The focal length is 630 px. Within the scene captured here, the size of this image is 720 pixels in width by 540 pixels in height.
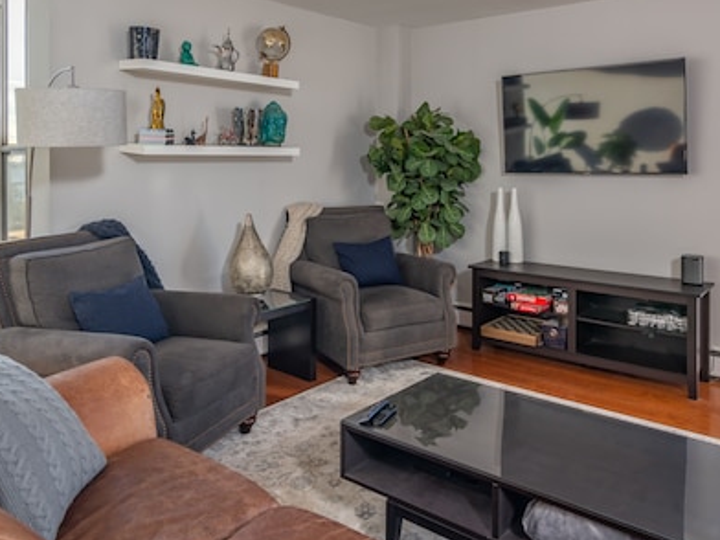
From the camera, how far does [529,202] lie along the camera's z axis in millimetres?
4650

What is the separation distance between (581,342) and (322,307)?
1717 mm

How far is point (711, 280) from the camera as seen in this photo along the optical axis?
388 centimetres

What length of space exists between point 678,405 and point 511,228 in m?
1.65

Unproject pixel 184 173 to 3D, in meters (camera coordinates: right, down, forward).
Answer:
(-1.09, -0.61, 4.02)

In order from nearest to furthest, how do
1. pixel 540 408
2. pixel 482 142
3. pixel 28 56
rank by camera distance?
pixel 540 408 < pixel 28 56 < pixel 482 142

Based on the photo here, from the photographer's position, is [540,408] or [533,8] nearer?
[540,408]

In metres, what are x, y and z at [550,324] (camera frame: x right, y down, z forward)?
(1.29, 0.36, 4.24)

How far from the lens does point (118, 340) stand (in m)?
2.51

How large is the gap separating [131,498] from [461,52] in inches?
164

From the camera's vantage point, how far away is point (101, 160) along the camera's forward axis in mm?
3624

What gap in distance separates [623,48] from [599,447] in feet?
9.84

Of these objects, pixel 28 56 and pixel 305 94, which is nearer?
pixel 28 56

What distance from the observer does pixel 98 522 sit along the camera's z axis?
5.20 ft

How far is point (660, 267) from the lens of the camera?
4.07 metres

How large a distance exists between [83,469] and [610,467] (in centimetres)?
149

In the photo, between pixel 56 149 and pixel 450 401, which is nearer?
pixel 450 401

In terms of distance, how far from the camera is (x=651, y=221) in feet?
13.4

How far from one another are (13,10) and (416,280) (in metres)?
2.94

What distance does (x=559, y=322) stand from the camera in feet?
13.9

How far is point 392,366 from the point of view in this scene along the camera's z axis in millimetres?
4150

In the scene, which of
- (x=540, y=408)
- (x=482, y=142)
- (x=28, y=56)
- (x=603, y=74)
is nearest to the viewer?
(x=540, y=408)

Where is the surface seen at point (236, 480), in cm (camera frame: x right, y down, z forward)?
(-33, 57, 179)
